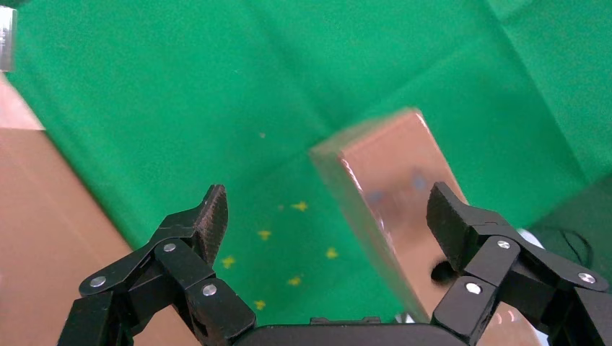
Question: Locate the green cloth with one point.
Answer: 216,94

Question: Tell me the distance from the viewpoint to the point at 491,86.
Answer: About 16.3 inches.

